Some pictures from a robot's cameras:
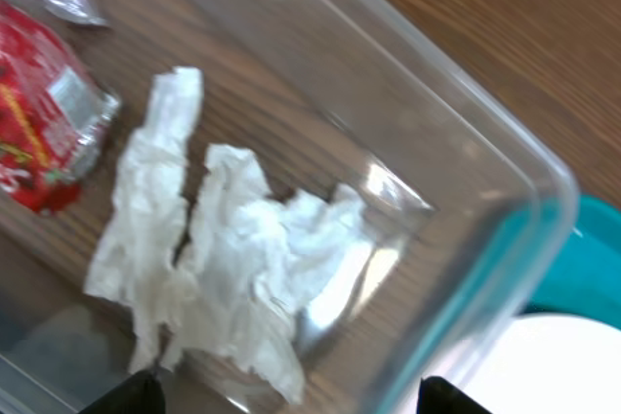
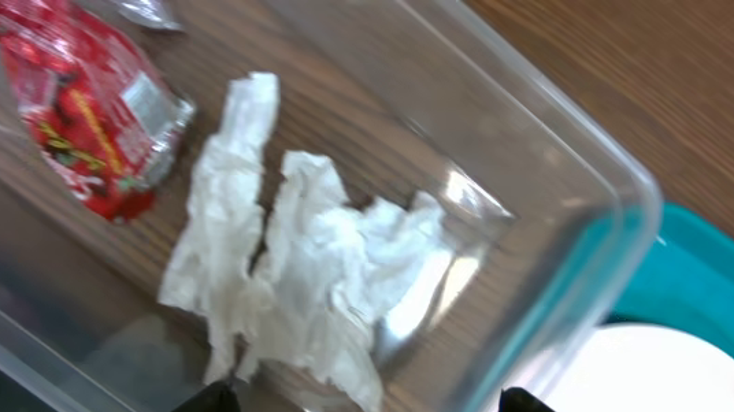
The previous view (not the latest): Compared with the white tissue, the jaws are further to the right in the image.
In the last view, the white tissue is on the left.
